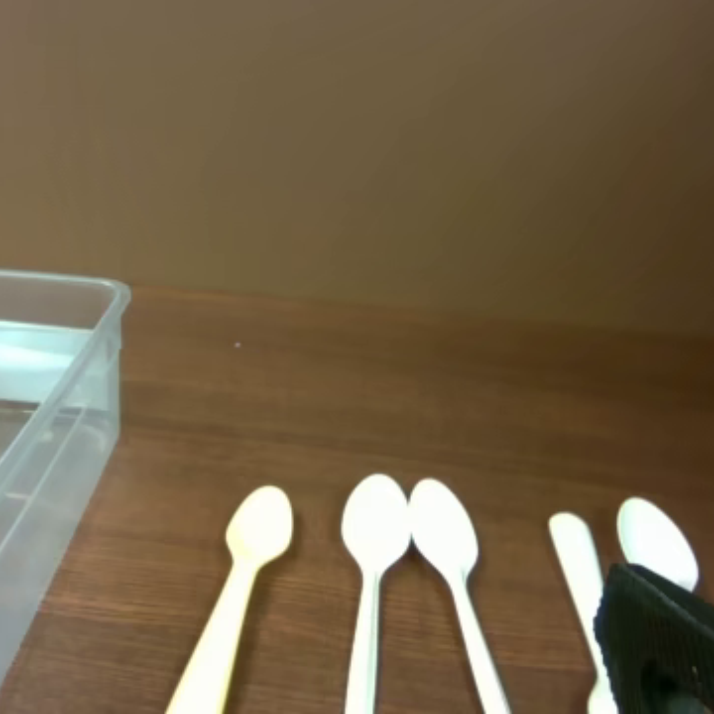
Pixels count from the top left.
(1) The gripper needs to line up with the yellow spoon @ <258, 534>; what side-to-side move does that take?
Solution: left: 1.5 centimeters
(2) How much reach is still needed along the approach axis to get level with the yellow spoon @ <258, 534>?
Solution: 19.5 centimeters
